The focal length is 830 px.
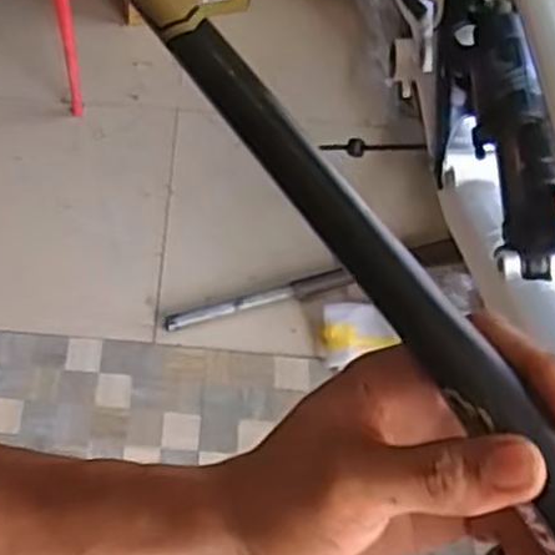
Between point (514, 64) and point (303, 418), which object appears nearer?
point (303, 418)

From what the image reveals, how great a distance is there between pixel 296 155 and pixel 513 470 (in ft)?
0.425

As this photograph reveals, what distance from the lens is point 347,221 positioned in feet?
1.034

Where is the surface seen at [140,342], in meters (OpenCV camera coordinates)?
(-0.267, 0.122, 1.589)

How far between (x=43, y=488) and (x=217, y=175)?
1423 mm

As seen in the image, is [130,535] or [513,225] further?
[513,225]

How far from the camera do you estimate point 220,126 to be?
178.2cm

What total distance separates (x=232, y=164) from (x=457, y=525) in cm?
146.8

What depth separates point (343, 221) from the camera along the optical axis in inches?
12.43

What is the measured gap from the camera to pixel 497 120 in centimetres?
69.7

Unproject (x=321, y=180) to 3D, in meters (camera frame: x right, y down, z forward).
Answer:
(0.016, -0.037, 0.315)

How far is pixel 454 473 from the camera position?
0.280m

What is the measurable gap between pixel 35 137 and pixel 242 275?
565mm

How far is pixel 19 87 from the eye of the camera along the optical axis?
1829mm

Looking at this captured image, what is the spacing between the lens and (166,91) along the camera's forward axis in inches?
72.13

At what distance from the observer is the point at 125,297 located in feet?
5.358

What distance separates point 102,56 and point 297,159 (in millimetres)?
1740

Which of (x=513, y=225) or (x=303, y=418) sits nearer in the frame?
(x=303, y=418)

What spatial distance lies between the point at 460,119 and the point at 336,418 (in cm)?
53.4

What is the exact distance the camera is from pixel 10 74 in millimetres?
1847

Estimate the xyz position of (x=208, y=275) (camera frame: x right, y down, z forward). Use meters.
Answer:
(-0.142, -0.008, 1.670)
